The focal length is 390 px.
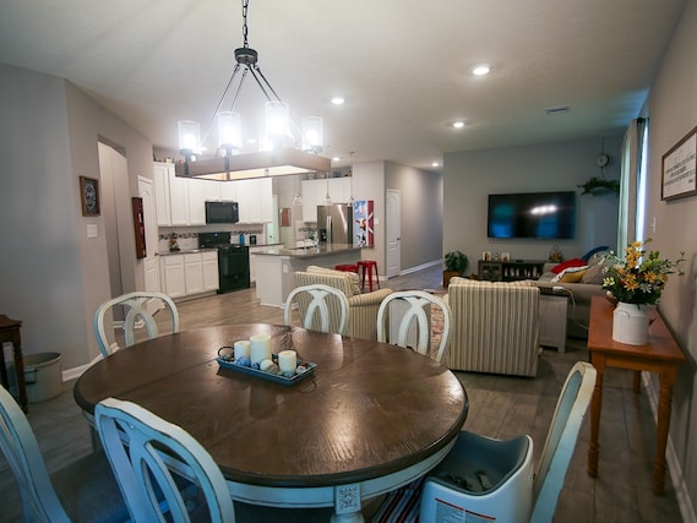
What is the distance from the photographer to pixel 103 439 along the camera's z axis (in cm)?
97

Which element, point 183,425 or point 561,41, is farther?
point 561,41

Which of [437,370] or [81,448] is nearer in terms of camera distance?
[437,370]

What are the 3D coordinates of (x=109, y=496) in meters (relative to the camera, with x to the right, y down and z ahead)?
(-0.83, 0.81, 1.37)

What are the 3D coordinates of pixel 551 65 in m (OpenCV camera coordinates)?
(1.68, -1.62, 3.24)

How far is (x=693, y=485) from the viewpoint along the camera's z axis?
1754mm

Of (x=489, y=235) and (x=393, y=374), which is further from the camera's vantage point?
(x=489, y=235)

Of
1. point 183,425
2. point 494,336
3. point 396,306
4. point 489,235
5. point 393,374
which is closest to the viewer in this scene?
point 183,425

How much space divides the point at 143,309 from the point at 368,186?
262 inches

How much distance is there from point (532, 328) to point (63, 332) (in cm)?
406

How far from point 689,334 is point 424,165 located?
26.2ft

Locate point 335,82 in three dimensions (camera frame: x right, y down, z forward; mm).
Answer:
(-118, -1594, 3515)

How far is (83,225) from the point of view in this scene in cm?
361

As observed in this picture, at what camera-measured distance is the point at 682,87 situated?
242 centimetres

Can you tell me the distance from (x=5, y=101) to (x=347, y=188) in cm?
643

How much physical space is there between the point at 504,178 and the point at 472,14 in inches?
199

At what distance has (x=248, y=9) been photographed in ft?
7.53

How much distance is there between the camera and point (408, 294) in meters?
2.31

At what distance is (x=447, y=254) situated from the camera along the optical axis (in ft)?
25.0

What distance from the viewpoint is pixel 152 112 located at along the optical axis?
437cm

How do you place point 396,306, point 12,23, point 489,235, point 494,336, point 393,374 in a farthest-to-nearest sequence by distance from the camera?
point 489,235 > point 396,306 > point 494,336 > point 12,23 > point 393,374

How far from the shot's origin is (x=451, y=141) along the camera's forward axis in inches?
249

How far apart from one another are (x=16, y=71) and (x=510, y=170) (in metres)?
6.71
